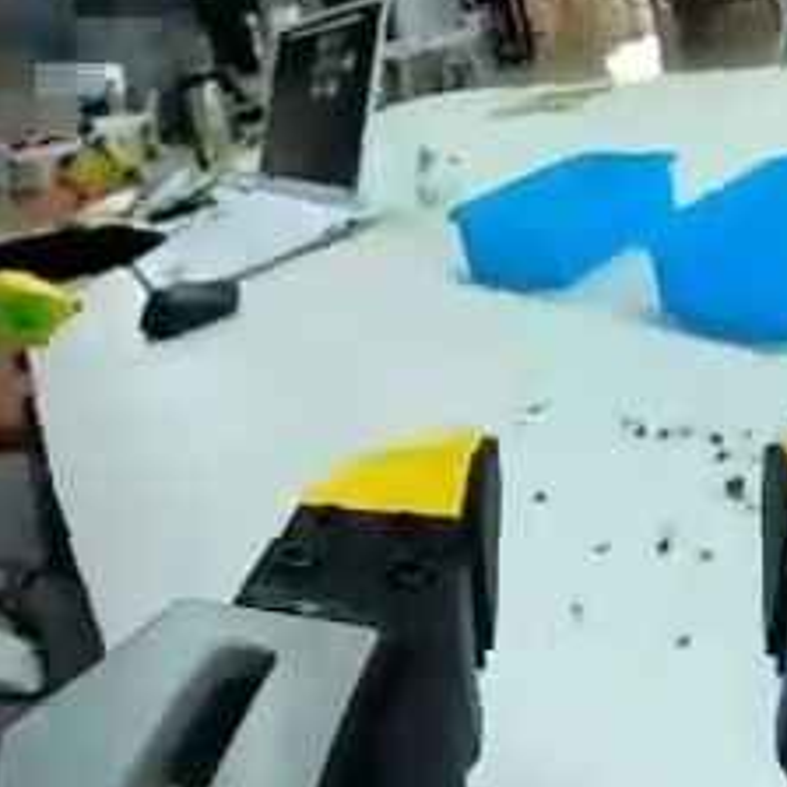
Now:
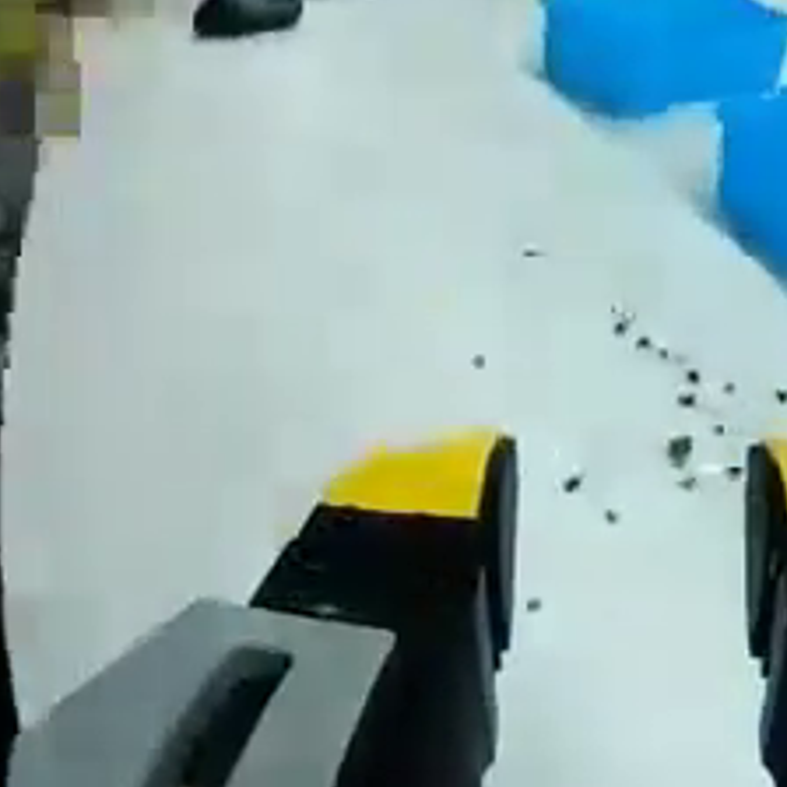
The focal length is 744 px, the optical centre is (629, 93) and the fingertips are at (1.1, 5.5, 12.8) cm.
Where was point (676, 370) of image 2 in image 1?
[695, 440]
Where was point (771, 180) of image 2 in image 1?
[707, 277]
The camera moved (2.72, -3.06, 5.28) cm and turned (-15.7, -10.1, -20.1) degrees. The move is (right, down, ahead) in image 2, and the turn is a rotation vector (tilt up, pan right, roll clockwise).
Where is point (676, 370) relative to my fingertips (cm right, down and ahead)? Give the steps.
Match in image 1: (695, 440)
Lens distortion: too large to triangulate
Depth ≈ 28.2 cm
Right of the camera ≈ 1.9 cm
Down from the camera ≈ 11.1 cm
Offset = (right, down, depth) - fingertips = (1.9, 11.1, 28.2) - (1.1, 5.5, 12.8) = (0.8, 5.6, 15.4) cm
Is that point where the fingertips would close? no
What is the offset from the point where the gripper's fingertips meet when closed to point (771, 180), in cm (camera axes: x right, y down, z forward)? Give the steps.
Match in image 1: (707, 277)
Lens distortion: small
Corrected for the turn = (707, 277) rotated by (15.7, 10.1, 20.1) degrees = (803, 114)
Disparity in y = 114 - 180 = -66 px
Pixels from centre = 114 - 93 = 21 px
Depth = (focal length × move down - pixels from centre × move ahead) / disparity = (744 × (-3.06) - 21 × 5.28) / (-66) = (-2276.64 - 110.88) / (-66) = -2387.52 / (-66) = 36.2 cm
Right of the camera = (x - centre x) × depth / focal length = (771 - 629) × 36.2 / 744 = 6.9 cm
Down from the camera = (y - centre y) × depth / focal length = (180 - 93) × 36.2 / 744 = 4.2 cm
Offset = (right, down, depth) - fingertips = (6.9, 4.2, 36.2) - (1.1, 5.5, 12.8) = (5.8, -1.3, 23.4) cm
Is that point where the fingertips would close? no
